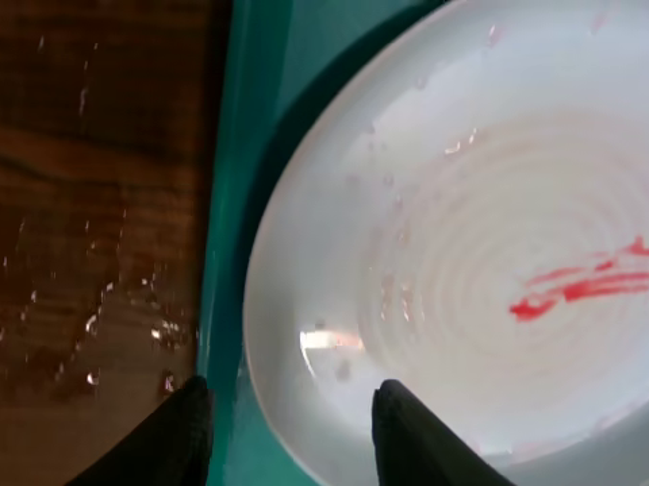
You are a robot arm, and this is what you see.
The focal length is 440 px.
Checking: how far is the white plate at <510, 243> from the surface at <611, 355>?
Answer: They're about 2.6 inches apart.
is the surface at <422, 409> more distant from the lens than the surface at <526, 439>
Answer: no
which is nearer, the white plate at <510, 243> or the surface at <142, 80>
Answer: The surface at <142, 80> is nearer the lens.
Is the surface at <56, 347> out past 8 inches from the camera?
Answer: no
